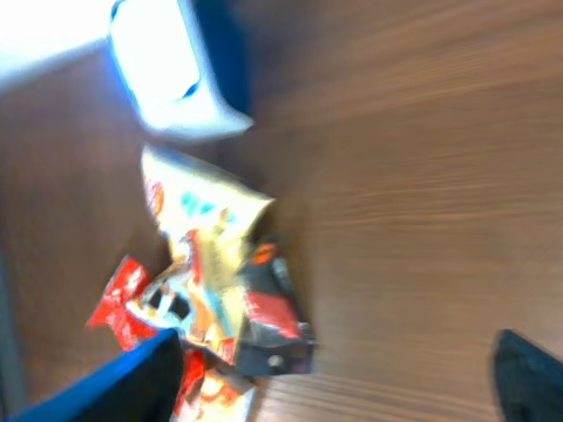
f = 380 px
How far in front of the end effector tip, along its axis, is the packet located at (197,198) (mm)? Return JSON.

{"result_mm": 238}

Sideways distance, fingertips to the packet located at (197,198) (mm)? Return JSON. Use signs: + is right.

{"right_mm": -125}

